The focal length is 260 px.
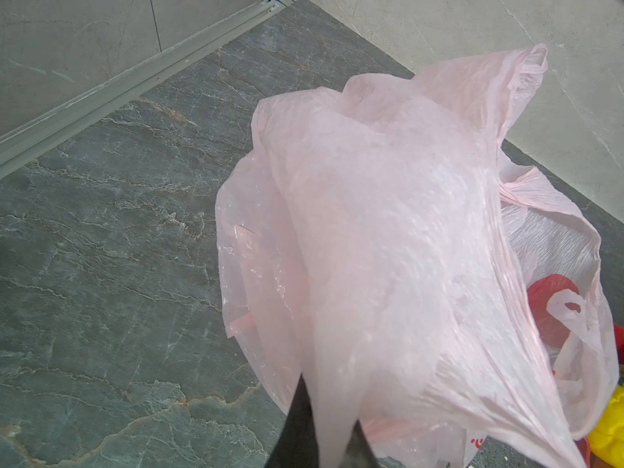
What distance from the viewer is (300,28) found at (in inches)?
17.71

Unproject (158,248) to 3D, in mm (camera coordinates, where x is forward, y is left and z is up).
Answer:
(248, 141, -12)

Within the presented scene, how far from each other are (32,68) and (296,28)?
36.1 cm

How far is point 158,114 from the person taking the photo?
11.96 inches

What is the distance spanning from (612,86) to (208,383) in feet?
2.27

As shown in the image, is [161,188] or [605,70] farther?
[605,70]

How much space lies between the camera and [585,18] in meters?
0.37

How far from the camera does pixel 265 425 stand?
21.8cm

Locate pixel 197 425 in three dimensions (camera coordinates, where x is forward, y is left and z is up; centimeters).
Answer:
(20.7, 8.5, -13.5)

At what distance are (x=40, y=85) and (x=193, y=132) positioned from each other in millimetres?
170

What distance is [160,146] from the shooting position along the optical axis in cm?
28.9

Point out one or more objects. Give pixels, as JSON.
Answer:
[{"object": "plastic bag", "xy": [394, 222]}]

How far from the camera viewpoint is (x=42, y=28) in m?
0.27

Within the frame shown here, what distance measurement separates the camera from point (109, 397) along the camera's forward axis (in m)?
0.20

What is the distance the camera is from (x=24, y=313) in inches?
8.13

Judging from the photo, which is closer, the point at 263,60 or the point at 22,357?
the point at 22,357

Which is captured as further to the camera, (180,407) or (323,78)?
(323,78)

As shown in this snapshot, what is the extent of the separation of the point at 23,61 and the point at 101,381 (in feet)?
1.02
